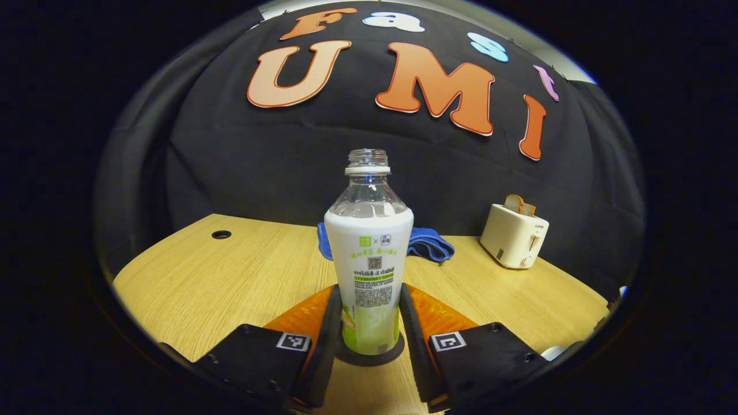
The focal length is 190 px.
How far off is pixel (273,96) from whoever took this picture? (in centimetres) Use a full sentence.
Pixel (273,96) lies at roughly 33.6 centimetres from the camera.
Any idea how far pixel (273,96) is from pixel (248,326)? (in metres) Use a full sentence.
The distance of pixel (273,96) from pixel (248,326) is about 0.514 metres.
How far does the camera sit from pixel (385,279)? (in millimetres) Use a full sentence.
In camera coordinates, pixel (385,279) has a depth of 100 millimetres.
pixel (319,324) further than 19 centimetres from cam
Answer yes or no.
no
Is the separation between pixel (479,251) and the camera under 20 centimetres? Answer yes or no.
no
